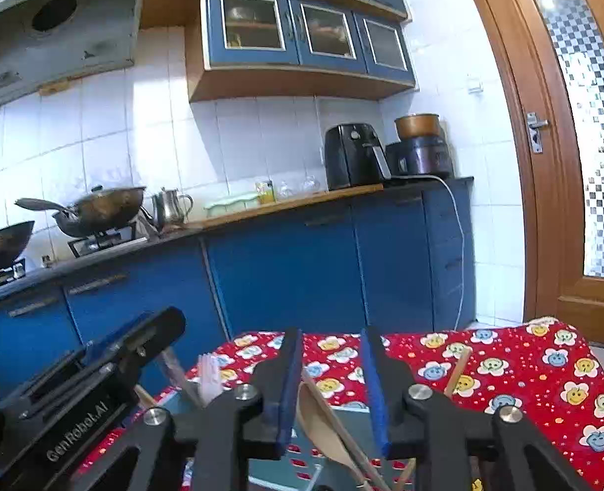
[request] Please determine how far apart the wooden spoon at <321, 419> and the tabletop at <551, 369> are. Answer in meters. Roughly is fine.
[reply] 0.29 meters.
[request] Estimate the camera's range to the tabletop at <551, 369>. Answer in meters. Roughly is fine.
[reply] 0.24 meters.
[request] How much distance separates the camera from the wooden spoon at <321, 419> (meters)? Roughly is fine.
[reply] 0.15 meters.
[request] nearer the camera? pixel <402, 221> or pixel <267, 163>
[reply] Pixel <402, 221>.
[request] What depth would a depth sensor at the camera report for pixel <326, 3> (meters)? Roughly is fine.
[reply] 1.08 meters.
